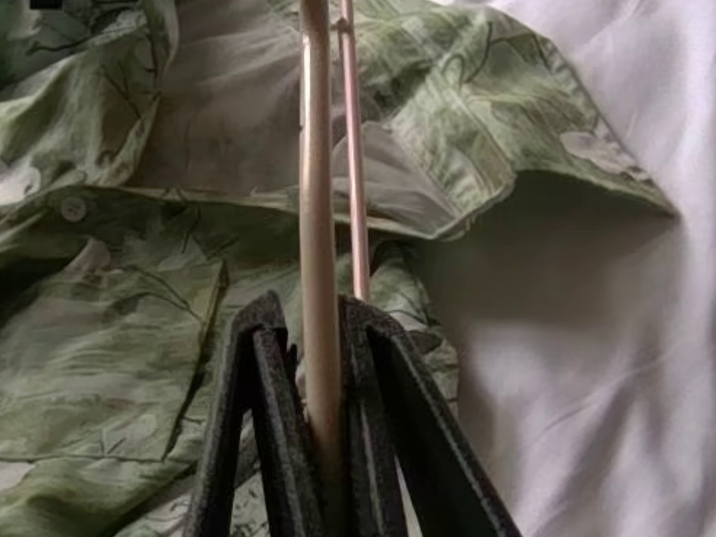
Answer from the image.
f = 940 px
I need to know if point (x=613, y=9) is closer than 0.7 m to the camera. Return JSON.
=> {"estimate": true}
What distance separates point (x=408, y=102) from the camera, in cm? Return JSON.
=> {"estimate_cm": 43.0}
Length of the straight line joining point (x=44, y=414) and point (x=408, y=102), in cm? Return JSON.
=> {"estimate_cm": 20.9}
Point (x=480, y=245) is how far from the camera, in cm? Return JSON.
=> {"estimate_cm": 36.3}
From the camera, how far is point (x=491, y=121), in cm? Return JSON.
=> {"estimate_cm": 36.9}
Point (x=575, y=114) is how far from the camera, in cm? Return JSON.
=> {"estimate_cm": 39.1}
